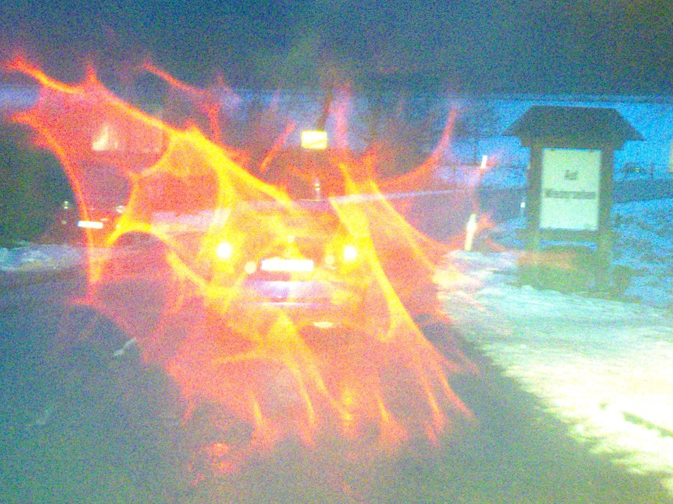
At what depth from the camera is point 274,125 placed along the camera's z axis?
224ft

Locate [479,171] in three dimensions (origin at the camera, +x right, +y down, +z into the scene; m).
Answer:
(3.43, -1.92, 43.39)

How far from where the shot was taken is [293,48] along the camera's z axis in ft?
224

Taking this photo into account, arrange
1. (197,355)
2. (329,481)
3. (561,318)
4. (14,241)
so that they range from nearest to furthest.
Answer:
(329,481) < (197,355) < (561,318) < (14,241)

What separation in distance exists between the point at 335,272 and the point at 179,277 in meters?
1.55

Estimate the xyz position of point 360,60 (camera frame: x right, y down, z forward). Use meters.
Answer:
(0.92, -7.18, 68.31)

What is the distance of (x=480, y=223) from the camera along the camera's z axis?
43.3 m

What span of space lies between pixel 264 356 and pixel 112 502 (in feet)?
29.5

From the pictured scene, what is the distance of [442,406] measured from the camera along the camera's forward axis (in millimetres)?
13695

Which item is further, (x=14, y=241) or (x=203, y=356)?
(x=14, y=241)

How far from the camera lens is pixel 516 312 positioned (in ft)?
80.3

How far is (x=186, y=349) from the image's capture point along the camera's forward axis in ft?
59.3

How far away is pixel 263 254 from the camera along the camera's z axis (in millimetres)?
18078

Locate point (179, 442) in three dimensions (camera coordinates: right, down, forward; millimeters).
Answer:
(-984, 1185, 11456)

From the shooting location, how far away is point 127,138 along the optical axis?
47.2 meters

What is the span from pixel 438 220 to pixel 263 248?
25573mm

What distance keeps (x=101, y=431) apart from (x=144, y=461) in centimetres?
102

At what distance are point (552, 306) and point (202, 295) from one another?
27.8 ft

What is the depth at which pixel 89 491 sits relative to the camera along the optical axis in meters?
9.55

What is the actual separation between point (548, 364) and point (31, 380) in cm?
468

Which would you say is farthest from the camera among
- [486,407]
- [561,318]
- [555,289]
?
[555,289]

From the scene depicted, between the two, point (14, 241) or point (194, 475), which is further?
point (14, 241)

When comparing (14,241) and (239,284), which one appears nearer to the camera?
(239,284)
